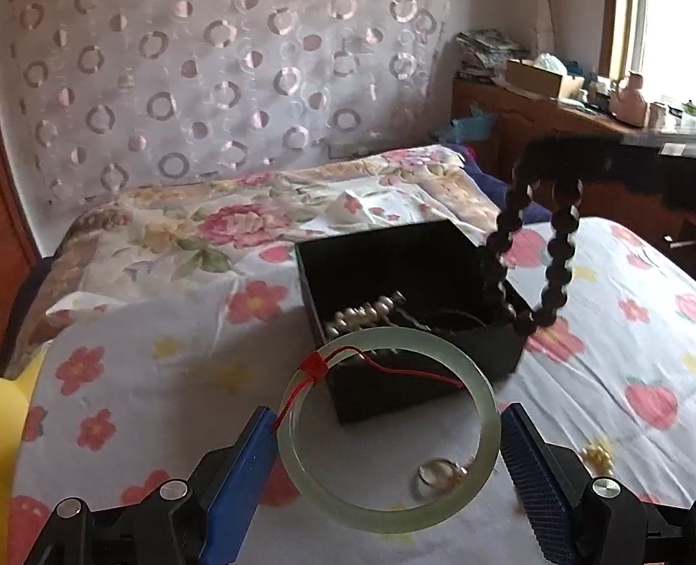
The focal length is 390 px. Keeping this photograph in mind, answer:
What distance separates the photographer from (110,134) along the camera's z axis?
1.59 meters

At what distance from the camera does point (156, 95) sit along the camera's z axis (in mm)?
1583

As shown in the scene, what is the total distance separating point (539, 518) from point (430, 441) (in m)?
0.15

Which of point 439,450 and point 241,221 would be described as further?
point 241,221

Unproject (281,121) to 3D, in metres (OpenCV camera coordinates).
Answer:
(-0.355, -0.833, 1.891)

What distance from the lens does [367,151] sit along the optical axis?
82.54 inches

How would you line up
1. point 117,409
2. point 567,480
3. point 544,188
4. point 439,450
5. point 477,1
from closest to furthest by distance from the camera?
point 567,480, point 439,450, point 117,409, point 544,188, point 477,1

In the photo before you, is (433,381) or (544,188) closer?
(433,381)

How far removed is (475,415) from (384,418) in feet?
0.19

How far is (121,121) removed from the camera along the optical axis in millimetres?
1583

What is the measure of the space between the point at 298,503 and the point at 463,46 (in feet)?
7.65

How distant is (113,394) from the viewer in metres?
0.25

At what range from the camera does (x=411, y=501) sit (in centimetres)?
18.4

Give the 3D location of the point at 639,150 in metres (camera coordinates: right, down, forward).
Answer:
(0.086, -0.042, 0.089)

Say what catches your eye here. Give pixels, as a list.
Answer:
- open black rectangular jewelry box (411,317)
- pale green jade-like bangle (391,521)
- thin red cord (385,369)

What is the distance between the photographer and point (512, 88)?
1.64 metres

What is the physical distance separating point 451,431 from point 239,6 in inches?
77.96

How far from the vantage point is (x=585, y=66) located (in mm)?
1537
